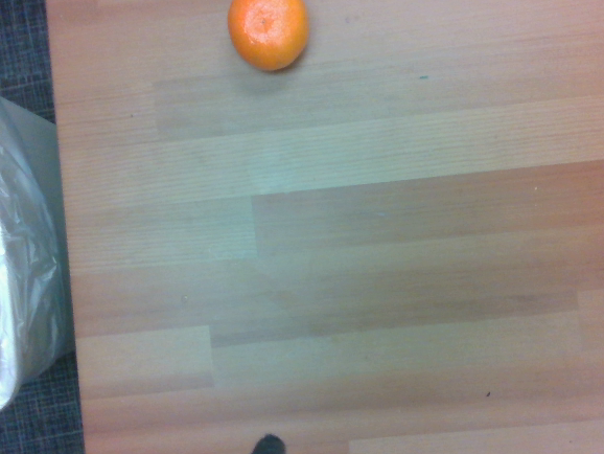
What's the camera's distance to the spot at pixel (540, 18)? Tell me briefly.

Roughly 43.5 cm.

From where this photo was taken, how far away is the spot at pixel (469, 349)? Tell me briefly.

42.8 cm or so.

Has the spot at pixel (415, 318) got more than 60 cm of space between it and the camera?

No

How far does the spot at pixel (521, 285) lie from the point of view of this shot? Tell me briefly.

That's 42.8 cm.

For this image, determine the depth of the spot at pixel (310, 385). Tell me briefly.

Depth: 43.2 cm.

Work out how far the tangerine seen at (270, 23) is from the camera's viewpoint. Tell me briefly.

That's 40.8 cm.

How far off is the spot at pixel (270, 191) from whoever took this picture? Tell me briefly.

43.8 cm from the camera.

